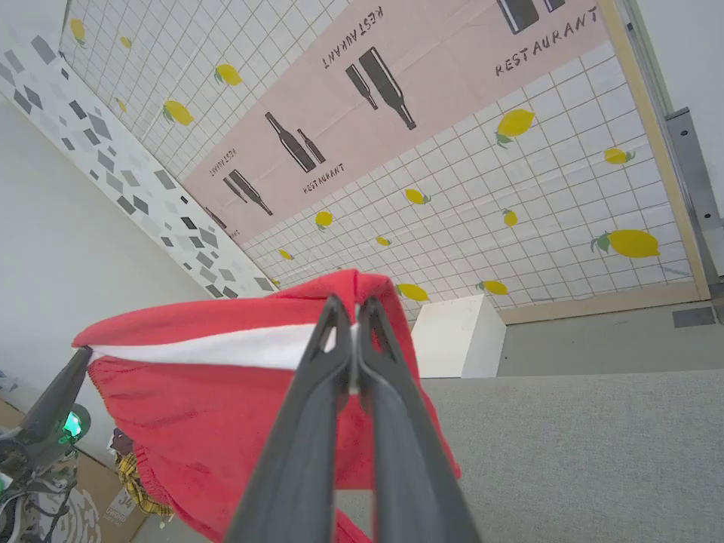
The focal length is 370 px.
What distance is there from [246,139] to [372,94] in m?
0.425

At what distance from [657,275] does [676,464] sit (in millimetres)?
608

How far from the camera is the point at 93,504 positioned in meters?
1.511

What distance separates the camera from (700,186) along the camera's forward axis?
816mm

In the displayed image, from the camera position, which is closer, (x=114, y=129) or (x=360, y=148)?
(x=360, y=148)

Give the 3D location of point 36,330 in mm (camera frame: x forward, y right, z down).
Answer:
(1455, -1357, 248)

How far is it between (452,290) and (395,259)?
0.192 metres

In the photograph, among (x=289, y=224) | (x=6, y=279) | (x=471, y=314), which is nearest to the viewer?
(x=471, y=314)

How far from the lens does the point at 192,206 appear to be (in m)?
1.389

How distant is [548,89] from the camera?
68.2cm

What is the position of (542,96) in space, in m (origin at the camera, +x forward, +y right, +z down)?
(0.692, 0.330, -0.321)

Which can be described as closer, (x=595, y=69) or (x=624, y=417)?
(x=624, y=417)

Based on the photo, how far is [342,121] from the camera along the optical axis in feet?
2.935

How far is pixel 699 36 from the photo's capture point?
26.47 inches

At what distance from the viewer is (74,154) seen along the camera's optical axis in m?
1.527

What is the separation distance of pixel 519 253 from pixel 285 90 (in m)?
0.701

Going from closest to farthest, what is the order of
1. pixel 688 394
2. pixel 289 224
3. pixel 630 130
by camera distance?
pixel 688 394 < pixel 630 130 < pixel 289 224

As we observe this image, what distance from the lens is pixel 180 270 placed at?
1843mm

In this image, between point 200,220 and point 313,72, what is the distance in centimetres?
83.1

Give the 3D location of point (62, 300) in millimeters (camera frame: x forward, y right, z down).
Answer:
(1523, -1293, 126)

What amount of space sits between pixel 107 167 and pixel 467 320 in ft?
4.999

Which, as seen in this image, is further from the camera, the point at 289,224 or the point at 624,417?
the point at 289,224

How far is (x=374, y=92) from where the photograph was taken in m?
0.815
